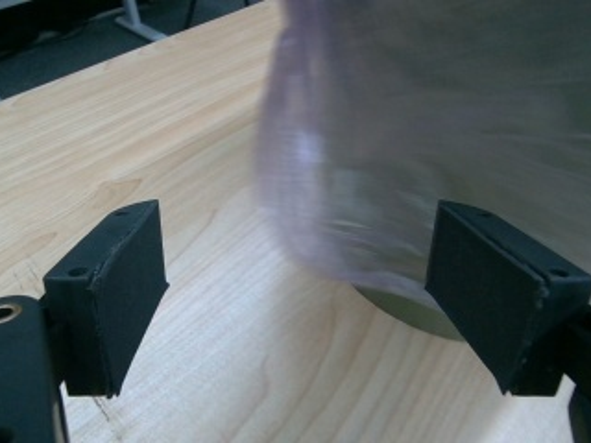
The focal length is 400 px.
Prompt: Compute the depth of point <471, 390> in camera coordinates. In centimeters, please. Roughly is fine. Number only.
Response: 19

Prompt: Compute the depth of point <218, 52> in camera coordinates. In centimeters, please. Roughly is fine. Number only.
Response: 42

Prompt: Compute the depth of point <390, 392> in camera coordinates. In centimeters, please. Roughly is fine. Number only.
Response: 19

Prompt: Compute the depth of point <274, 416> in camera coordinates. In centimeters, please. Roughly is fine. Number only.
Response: 18

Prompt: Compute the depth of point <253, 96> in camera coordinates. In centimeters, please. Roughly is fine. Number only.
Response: 36

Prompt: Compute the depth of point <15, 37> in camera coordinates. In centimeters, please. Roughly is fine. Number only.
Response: 171

